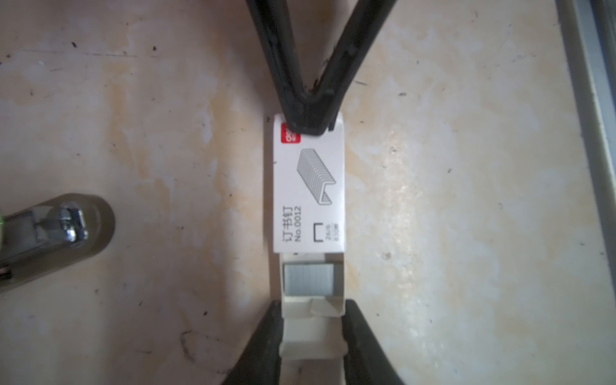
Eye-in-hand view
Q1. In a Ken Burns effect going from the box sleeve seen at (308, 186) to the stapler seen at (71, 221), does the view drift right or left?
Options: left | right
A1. left

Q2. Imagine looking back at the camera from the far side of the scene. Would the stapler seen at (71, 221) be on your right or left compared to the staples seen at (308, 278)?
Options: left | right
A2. right

